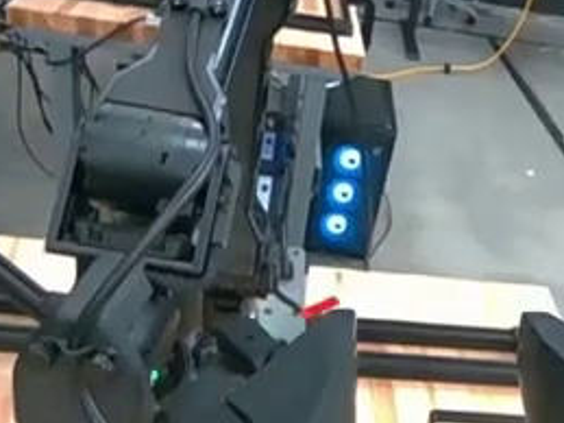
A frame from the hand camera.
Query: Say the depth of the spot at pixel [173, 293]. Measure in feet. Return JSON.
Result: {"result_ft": 1.2}
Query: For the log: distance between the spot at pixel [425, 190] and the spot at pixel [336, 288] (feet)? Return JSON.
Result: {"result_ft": 7.3}
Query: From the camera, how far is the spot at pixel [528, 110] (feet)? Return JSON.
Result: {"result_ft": 12.8}
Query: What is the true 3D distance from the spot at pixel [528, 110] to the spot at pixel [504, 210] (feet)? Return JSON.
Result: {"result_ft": 4.1}
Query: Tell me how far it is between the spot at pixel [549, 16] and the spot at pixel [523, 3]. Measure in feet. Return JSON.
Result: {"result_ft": 0.7}
